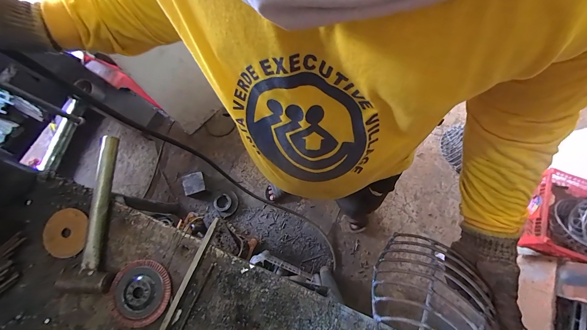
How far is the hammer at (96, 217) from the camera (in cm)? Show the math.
Opposite edges: (119, 139), (69, 291)
Physical size across the line of sight: about 26.0 cm
Size in pixels = sqrt((119 - 69)^2 + (291 - 139)^2) = 160 px
Focal length: about 260 px
Depth = focal length * physical size / size in pixels = 260 * 26.0 / 160 = 42.2 cm
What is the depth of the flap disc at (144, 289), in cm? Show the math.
Opposite edges: (141, 259), (141, 327)
Physical size across the line of sight: about 10.3 cm
Size in pixels = 327 - 259 = 68 px
Depth = focal length * physical size / size in pixels = 260 * 10.3 / 68 = 39.4 cm
